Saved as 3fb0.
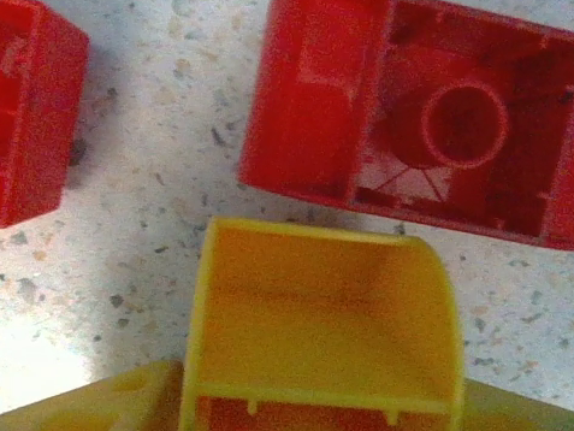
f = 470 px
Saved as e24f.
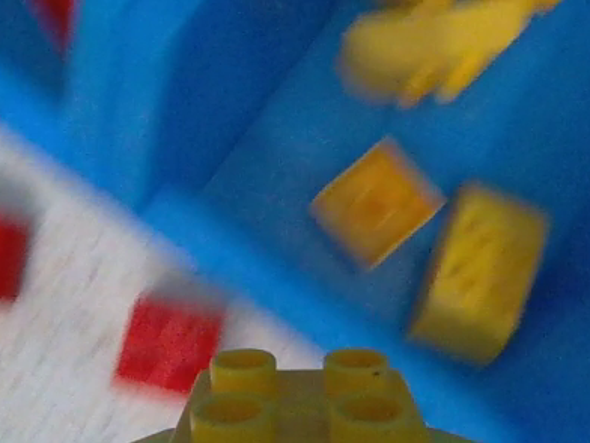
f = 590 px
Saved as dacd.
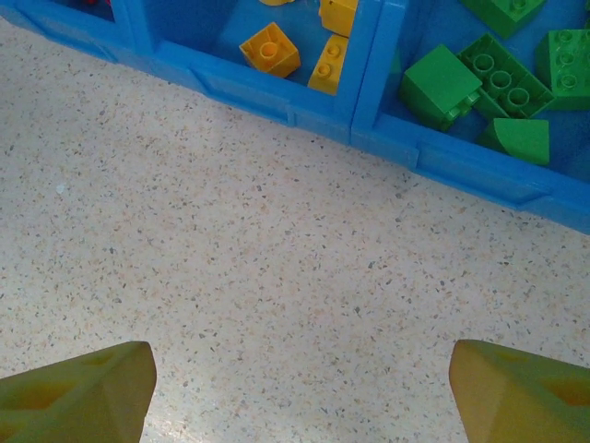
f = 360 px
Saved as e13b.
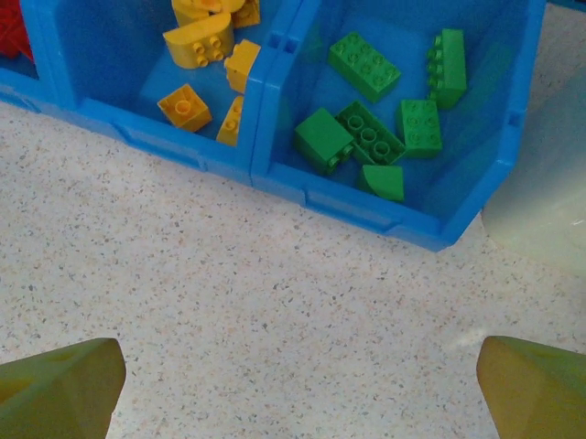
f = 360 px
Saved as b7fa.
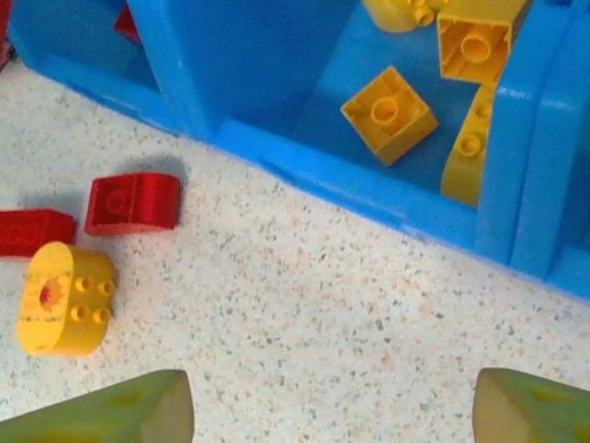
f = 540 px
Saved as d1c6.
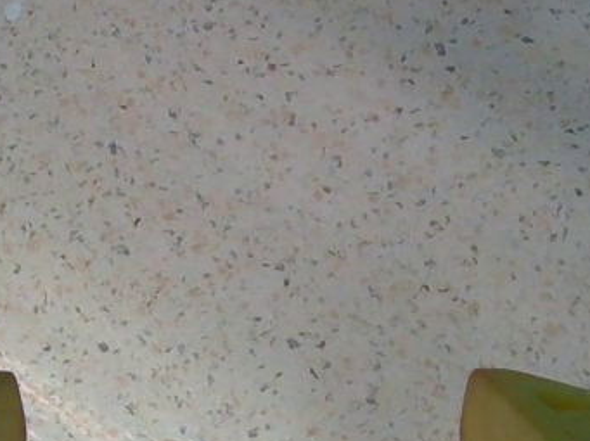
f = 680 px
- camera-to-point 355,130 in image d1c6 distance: 23.8 cm
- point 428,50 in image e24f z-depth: 20.3 cm
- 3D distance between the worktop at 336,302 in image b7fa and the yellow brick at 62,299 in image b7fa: 15.4 cm
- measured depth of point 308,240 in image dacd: 25.7 cm
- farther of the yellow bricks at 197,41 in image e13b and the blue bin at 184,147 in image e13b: the yellow bricks
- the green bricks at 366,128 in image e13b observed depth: 31.4 cm
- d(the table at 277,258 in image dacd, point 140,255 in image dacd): 10.5 cm
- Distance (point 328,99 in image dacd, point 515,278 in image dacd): 16.7 cm
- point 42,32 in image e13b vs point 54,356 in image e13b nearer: point 54,356 in image e13b
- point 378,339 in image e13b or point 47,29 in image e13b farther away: point 378,339 in image e13b
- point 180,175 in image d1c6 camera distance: 24.7 cm
